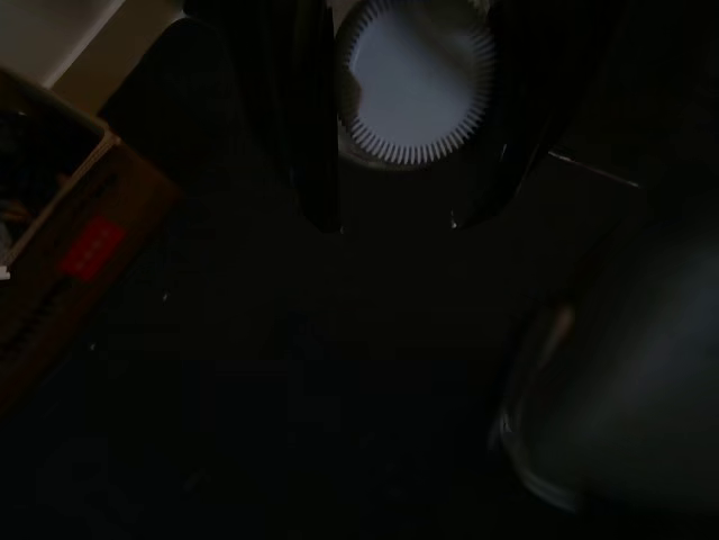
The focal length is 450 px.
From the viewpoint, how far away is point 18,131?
0.441 m

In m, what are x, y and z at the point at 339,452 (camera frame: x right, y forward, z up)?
(-0.018, 0.398, -0.157)

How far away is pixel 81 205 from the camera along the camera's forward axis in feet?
1.364

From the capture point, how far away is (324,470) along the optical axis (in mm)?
397

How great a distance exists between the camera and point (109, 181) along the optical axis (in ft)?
1.407

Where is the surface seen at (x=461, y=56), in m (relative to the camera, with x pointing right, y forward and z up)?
(0.017, 0.076, 0.038)

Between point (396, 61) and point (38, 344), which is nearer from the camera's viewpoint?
point (396, 61)

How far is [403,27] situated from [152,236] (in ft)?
1.675

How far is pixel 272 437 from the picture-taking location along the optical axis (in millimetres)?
415

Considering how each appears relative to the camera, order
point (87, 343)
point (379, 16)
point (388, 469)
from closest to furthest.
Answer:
point (379, 16) → point (388, 469) → point (87, 343)

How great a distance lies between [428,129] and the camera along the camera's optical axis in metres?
0.082

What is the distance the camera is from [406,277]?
427 mm

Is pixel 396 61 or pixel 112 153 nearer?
pixel 396 61

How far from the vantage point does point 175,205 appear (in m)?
0.518

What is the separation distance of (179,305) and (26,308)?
0.452 ft

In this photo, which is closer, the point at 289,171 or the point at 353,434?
the point at 289,171

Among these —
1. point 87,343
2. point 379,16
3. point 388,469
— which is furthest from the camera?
point 87,343

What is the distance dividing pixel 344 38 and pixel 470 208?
0.041 meters

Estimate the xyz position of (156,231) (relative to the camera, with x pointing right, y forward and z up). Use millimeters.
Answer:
(-237, 517, 54)

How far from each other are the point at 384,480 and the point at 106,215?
36.9cm

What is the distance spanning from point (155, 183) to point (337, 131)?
456 mm

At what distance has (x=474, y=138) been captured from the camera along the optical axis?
8.5 cm

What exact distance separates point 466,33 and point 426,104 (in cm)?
1.3
